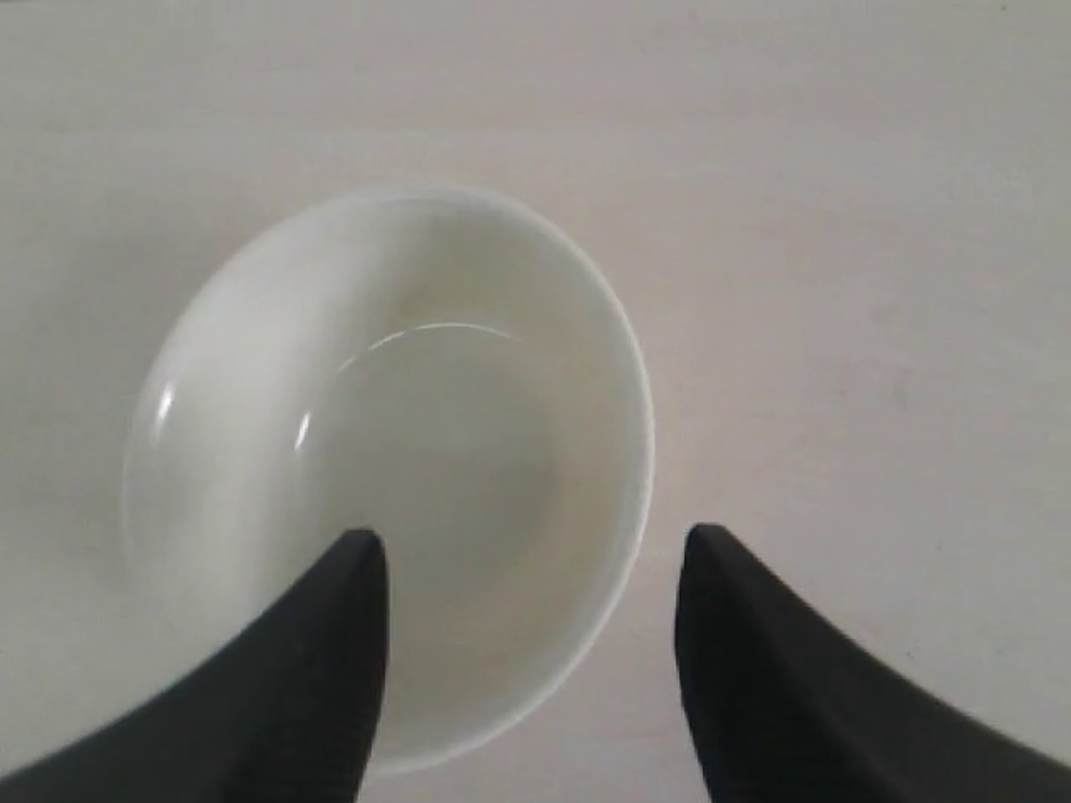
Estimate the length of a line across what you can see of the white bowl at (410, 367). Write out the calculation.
True span ≈ 12.5 cm
Opposite edges: (191, 306), (614, 601)
Span in the image = sqrt((614 - 191)^2 + (601 - 306)^2) = 516 px
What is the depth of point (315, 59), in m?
0.27
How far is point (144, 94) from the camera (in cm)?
29.2
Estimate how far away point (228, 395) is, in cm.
21.5
